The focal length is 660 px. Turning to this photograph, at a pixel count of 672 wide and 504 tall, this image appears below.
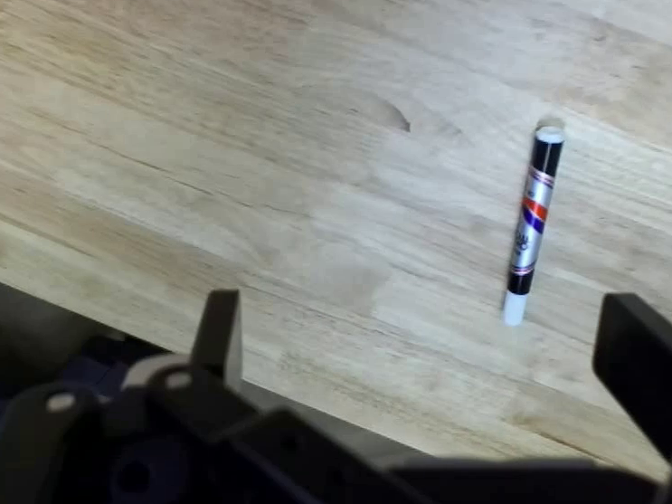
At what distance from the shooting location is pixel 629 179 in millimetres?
414

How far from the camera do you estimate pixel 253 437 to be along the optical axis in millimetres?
93

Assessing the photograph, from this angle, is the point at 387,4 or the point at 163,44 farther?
the point at 163,44

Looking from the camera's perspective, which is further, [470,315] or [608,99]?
[470,315]

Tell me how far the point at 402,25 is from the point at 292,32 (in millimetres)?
66

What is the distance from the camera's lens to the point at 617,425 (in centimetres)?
52.9

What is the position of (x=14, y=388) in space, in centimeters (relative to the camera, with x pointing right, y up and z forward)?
(-74.5, -31.7, 150.7)

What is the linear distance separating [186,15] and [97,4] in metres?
0.061

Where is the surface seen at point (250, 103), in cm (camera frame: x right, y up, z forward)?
(-5.7, 9.8, 43.2)

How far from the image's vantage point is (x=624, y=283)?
0.455 metres

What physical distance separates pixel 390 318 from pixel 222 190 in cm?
16.0

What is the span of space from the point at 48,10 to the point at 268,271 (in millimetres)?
236

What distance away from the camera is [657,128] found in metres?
0.394

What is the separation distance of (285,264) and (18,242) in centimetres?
23.1

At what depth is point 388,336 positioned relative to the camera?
0.522 metres

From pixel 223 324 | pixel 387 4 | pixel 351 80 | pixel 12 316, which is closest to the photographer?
pixel 223 324

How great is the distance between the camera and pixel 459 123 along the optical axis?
16.27 inches

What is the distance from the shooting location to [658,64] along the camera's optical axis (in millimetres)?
374

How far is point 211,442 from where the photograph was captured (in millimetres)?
95

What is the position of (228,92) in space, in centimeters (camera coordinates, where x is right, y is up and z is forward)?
(-7.1, 10.5, 43.0)

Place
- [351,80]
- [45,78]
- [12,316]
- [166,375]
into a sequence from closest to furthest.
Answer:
[166,375] → [351,80] → [45,78] → [12,316]

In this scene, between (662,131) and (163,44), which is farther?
(163,44)

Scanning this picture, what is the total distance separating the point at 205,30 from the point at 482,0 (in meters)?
0.167
